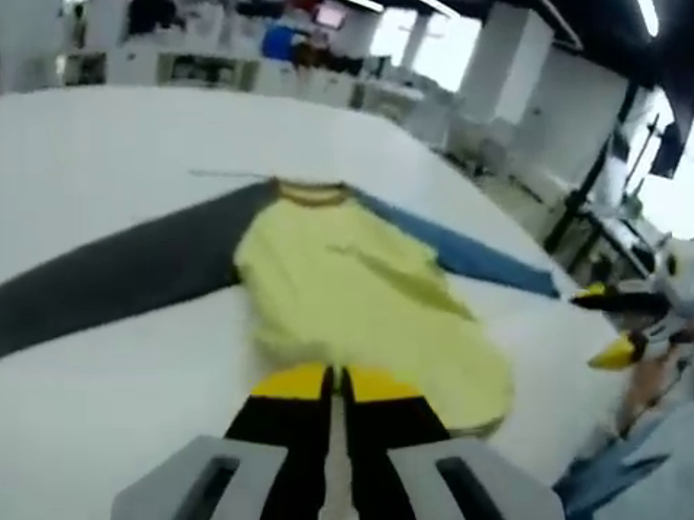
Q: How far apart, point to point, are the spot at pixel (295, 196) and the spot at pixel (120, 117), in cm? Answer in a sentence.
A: From the spot at pixel (295, 196) to the spot at pixel (120, 117) it is 48.6 centimetres.
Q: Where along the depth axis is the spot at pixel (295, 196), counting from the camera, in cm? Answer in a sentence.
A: From where the picture was taken, the spot at pixel (295, 196) is about 45.4 centimetres away.
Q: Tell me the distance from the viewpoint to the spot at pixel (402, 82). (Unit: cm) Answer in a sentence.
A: Along the camera's viewing axis, the spot at pixel (402, 82) is 368.7 centimetres out.
